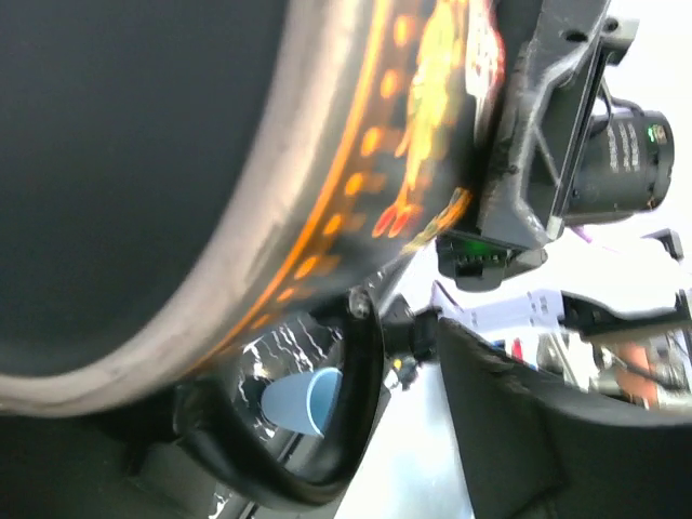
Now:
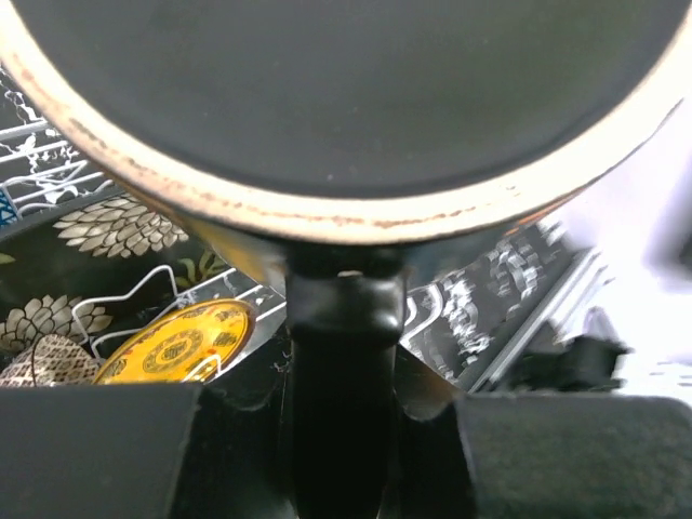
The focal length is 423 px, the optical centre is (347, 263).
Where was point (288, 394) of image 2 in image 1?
on the gripper
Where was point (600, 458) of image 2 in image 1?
on the gripper
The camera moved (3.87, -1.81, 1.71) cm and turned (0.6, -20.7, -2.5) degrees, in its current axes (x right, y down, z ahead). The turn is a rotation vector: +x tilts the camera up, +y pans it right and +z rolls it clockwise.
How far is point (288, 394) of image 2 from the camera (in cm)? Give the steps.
Same point in image 1: it moves with the camera, so can't triangulate
Depth by eye ≈ 7.8 cm
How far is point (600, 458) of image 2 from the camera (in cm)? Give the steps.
Same point in image 1: it moves with the camera, so can't triangulate
Depth by eye ≈ 3.1 cm
